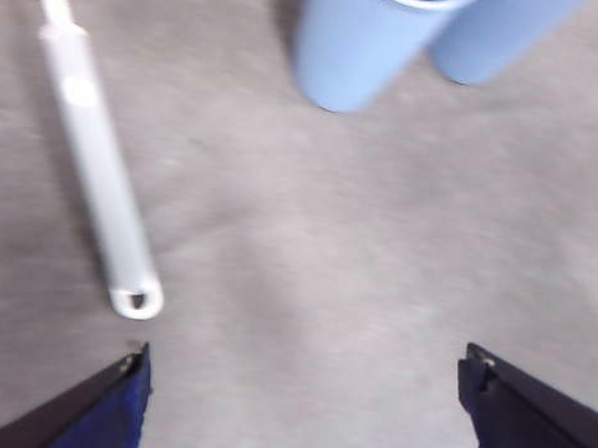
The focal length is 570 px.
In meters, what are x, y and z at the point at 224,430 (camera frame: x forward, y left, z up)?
(0.276, 0.036, -0.100)

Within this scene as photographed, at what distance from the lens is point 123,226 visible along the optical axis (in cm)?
28.9

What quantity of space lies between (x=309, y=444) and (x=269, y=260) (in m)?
0.099

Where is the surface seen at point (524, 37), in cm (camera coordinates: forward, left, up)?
(36.0, -13.9, 11.5)

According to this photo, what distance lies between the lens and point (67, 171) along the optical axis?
0.309 meters

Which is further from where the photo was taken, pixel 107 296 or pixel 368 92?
pixel 368 92

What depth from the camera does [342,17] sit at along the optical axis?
302 millimetres

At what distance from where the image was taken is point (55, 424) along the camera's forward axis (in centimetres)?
7.6

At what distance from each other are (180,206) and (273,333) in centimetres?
8.6

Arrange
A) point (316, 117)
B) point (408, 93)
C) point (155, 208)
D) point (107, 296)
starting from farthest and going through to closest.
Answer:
point (408, 93), point (316, 117), point (155, 208), point (107, 296)

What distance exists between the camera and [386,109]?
39.0 centimetres

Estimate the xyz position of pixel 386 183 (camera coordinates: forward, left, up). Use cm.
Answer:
(36.5, -5.5, 2.6)

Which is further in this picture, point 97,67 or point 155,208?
point 97,67

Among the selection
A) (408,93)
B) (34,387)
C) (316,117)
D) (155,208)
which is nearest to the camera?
(34,387)

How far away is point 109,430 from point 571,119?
43.7 cm

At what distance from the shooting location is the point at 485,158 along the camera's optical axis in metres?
0.398

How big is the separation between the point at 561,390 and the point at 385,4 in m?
0.242

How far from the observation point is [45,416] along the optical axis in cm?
7.8

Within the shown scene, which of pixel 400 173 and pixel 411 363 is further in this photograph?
pixel 400 173

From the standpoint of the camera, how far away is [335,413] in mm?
295

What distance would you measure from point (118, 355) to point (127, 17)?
20.9 centimetres

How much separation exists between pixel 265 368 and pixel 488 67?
0.253 m

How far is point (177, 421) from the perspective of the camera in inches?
3.68
